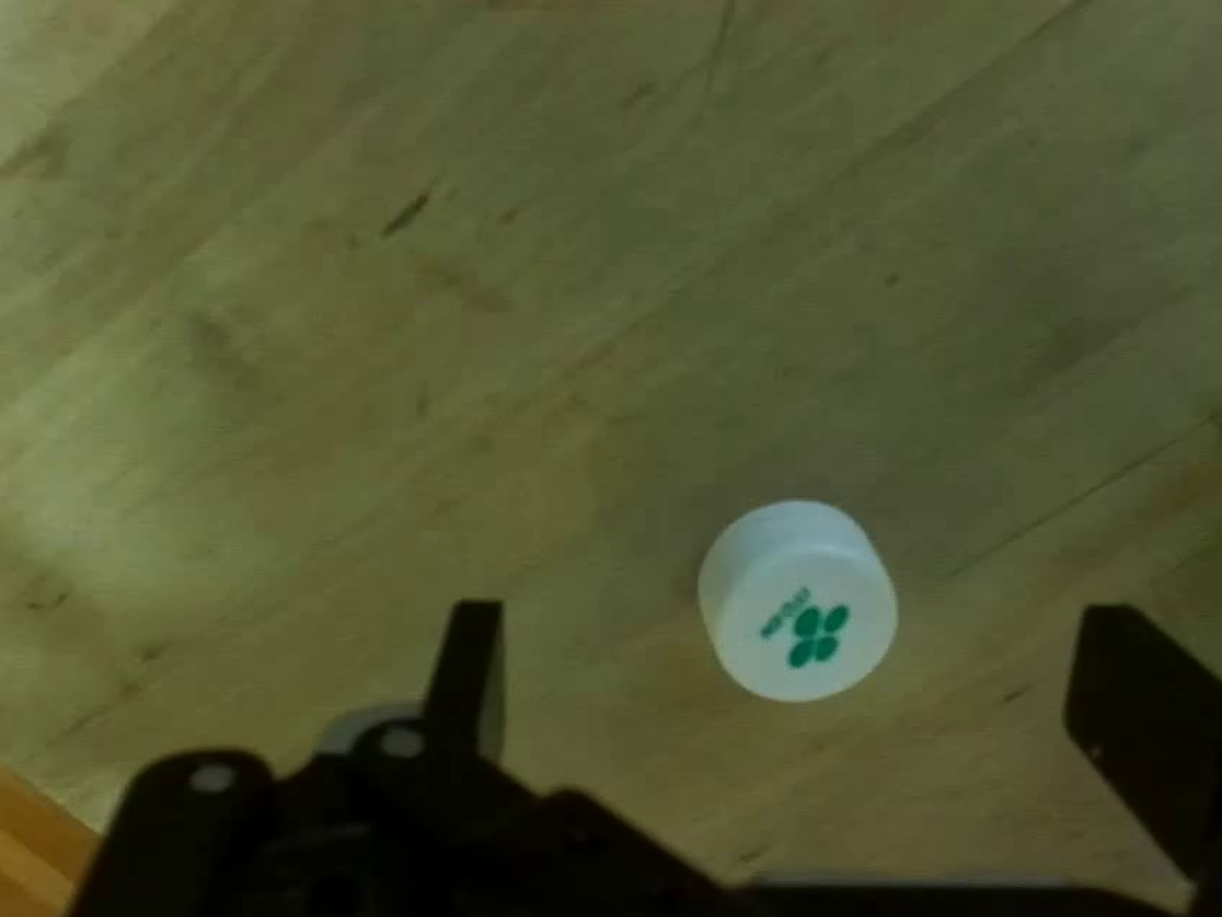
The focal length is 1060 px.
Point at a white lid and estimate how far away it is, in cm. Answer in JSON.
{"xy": [797, 596], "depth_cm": 16.5}
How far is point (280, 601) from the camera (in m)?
0.18
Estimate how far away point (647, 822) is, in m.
0.20
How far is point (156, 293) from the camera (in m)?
0.15
